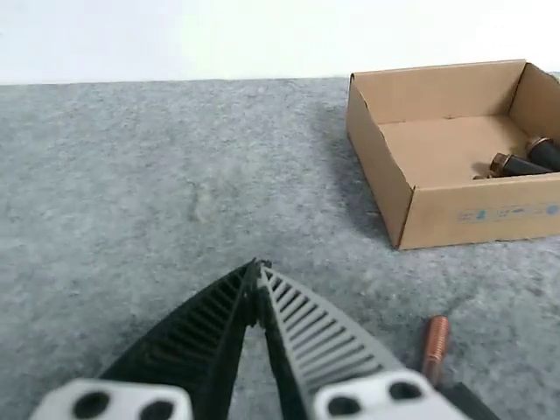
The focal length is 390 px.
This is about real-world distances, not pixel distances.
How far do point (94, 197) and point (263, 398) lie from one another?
20.2 cm

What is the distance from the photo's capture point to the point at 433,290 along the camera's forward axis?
22.8cm

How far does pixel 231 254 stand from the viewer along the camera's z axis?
255 millimetres

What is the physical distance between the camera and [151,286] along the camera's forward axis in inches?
9.43

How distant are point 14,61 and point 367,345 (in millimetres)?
509

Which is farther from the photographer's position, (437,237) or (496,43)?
(496,43)

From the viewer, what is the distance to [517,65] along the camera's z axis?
0.326 metres

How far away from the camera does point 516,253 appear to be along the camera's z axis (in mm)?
244

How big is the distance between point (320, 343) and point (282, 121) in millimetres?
300

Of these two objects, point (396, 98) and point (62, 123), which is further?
point (62, 123)

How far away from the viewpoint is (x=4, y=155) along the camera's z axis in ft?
1.153

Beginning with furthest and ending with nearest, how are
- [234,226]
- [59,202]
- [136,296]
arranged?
1. [59,202]
2. [234,226]
3. [136,296]

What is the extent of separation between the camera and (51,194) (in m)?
0.308

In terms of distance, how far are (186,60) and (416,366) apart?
37.4 centimetres

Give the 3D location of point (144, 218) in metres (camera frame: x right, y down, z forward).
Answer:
(-0.097, 0.005, 0.283)

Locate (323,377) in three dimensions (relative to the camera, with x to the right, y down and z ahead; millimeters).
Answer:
(9, 35, 82)

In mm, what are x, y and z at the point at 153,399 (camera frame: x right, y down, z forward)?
(-23, 34, 72)

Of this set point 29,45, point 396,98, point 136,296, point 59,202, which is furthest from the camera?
point 29,45

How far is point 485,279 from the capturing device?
232mm

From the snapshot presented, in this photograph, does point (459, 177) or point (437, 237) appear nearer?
point (437, 237)

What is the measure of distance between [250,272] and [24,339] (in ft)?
0.543

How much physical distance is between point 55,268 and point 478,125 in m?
0.348

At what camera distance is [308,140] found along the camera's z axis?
34.4 centimetres
